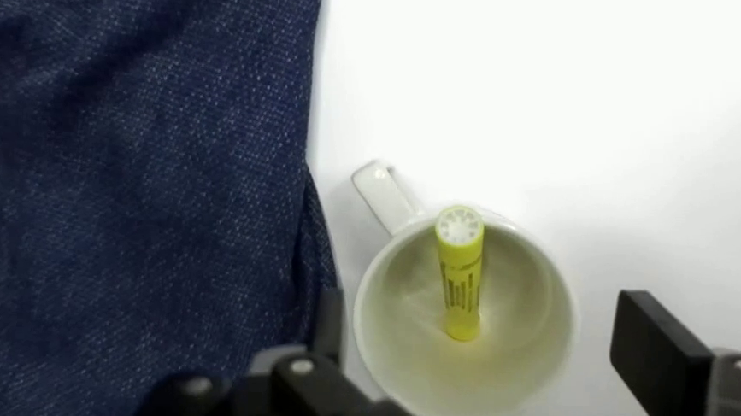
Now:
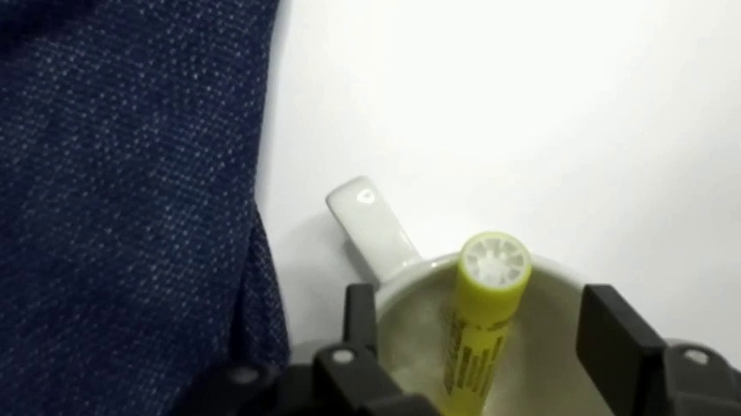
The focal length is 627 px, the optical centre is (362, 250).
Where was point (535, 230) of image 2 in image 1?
[524, 183]
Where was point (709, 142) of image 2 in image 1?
[670, 109]
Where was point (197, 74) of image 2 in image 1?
[259, 76]
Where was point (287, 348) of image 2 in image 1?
[334, 275]
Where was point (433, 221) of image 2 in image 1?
[444, 178]
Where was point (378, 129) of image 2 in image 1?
[399, 106]
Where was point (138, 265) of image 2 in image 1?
[225, 218]
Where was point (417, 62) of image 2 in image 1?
[430, 52]
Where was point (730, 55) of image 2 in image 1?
[691, 36]
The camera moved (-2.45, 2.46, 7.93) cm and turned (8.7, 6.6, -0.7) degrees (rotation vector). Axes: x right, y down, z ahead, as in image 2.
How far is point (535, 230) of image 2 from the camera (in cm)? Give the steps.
In image 1: (524, 183)
Lens distortion: small
Corrected for the turn = (524, 183) rotated by (-8.7, -6.6, 0.7) degrees = (448, 281)
Parallax in x = 448 - 535 = -87 px
Pixels from centre = 448 - 362 = 86 px
Depth = (focal length * move right - pixels from centre * move ahead) / parallax = (627 * (-2.45) - 86 * 7.93) / (-87) = (-1536.15 - 681.98) / (-87) = -2218.13 / (-87) = 25.5 cm
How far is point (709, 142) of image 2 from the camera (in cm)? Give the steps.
In image 1: (670, 109)
Lens distortion: small
Corrected for the turn = (670, 109) rotated by (-8.7, -6.6, 0.7) degrees = (580, 214)
Parallax in x = 580 - 709 = -129 px
Pixels from centre = 580 - 362 = 218 px
Depth = (focal length * move right - pixels from centre * move ahead) / parallax = (627 * (-2.45) - 218 * 7.93) / (-129) = (-1536.15 - 1728.74) / (-129) = -3264.89 / (-129) = 25.3 cm
